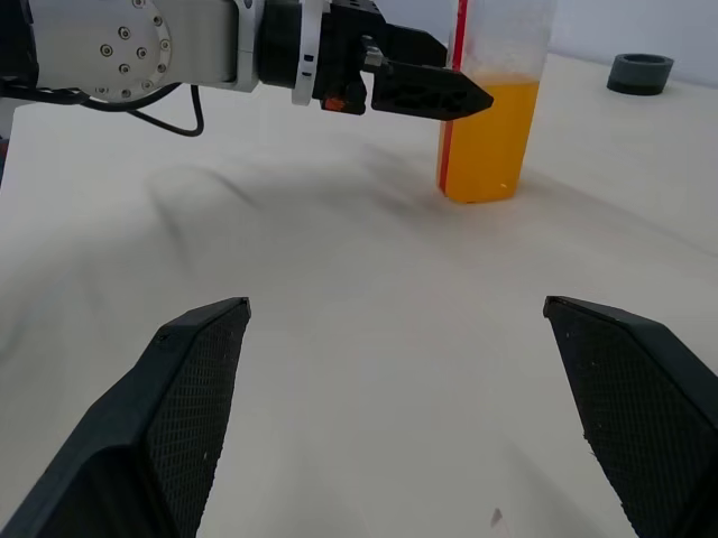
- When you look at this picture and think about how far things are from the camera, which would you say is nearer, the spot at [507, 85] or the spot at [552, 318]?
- The spot at [552, 318].
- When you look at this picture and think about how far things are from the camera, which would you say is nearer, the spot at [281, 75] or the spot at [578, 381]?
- The spot at [578, 381].
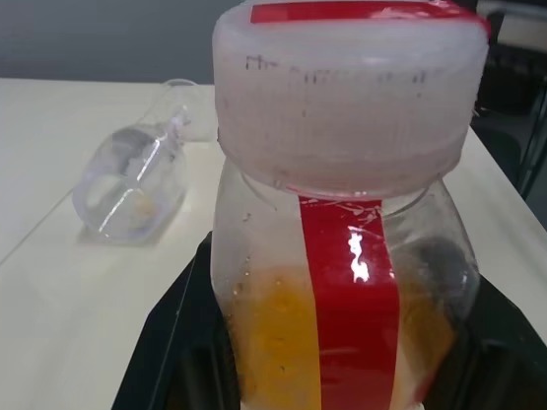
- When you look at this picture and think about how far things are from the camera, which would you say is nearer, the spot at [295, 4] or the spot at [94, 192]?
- The spot at [295, 4].
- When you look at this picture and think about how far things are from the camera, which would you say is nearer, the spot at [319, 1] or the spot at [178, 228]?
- The spot at [319, 1].
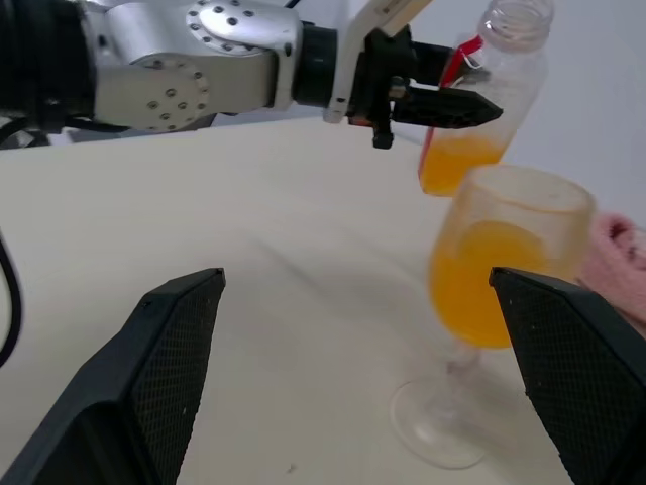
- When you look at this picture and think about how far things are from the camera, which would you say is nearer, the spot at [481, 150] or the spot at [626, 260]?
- The spot at [481, 150].
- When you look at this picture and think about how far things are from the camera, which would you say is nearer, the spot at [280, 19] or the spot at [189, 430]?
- The spot at [189, 430].
